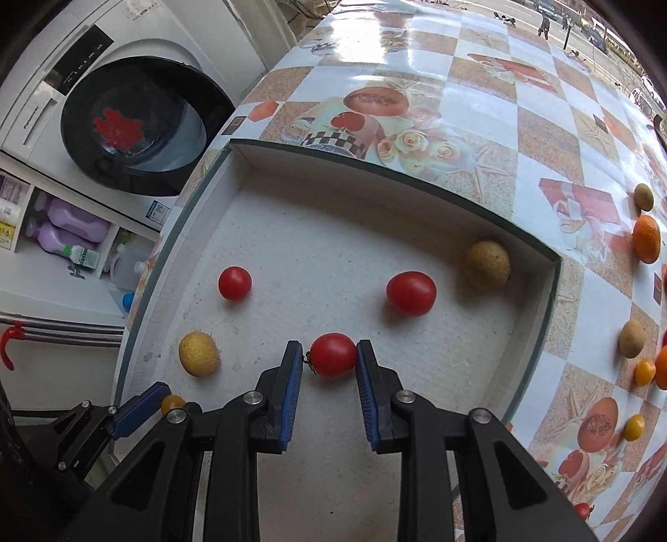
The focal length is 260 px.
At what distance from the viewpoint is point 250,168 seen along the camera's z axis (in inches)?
6.67

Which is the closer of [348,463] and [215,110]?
[348,463]

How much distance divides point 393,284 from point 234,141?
136 millimetres

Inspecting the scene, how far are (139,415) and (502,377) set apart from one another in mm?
219

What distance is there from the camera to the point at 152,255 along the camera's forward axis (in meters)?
0.195

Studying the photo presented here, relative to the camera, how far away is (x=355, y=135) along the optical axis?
16.1 centimetres

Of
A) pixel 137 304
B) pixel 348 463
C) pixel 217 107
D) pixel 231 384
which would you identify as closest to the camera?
pixel 348 463

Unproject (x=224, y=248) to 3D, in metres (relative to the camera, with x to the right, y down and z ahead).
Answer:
(-0.071, -0.025, 0.166)

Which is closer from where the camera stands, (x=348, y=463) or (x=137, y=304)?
(x=348, y=463)

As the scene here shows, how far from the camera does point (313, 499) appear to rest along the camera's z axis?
0.115 m

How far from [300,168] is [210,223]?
0.076 meters

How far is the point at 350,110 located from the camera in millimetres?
167

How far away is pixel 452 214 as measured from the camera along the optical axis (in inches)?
4.31

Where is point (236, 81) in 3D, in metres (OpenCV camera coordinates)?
(-0.380, -0.853, 0.773)

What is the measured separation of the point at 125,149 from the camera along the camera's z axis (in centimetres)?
38.5

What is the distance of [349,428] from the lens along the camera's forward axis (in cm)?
12.1

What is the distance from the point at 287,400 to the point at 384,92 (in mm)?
223

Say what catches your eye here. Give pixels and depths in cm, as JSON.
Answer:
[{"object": "red tomato", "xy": [332, 355], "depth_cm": 11.3}, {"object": "patterned table", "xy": [480, 116], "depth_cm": 13.9}]
